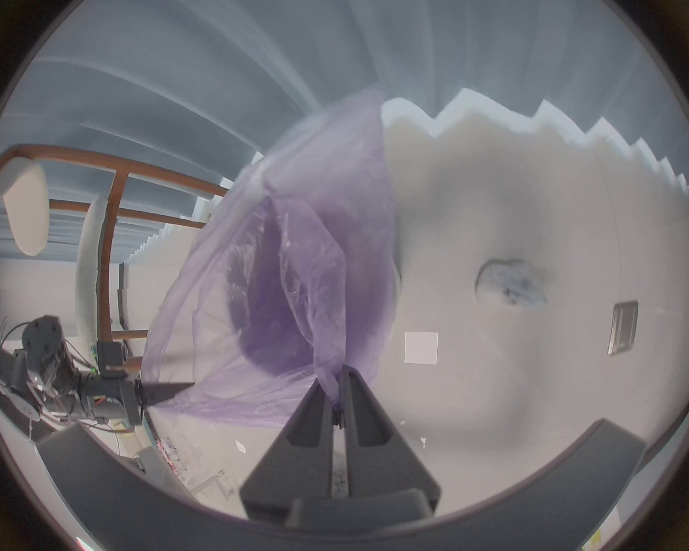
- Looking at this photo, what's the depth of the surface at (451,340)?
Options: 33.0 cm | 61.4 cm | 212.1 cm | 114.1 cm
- 33.0 cm
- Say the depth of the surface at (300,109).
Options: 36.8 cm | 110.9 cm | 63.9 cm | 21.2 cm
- 36.8 cm
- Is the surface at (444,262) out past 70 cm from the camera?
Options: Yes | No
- No
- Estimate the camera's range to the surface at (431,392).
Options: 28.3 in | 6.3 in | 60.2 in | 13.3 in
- 13.3 in
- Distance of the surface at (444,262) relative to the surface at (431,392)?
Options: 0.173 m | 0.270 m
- 0.270 m
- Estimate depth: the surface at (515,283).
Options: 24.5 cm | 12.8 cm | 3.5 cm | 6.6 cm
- 24.5 cm
